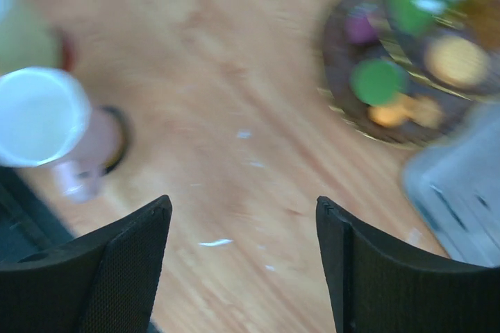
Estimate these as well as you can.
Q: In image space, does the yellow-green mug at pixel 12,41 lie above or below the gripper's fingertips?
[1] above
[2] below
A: [1]
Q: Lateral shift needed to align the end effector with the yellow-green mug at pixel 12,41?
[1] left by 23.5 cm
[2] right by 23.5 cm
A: [1]
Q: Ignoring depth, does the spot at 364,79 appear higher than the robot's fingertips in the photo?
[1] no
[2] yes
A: [2]
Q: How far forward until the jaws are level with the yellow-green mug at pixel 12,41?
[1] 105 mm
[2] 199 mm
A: [2]
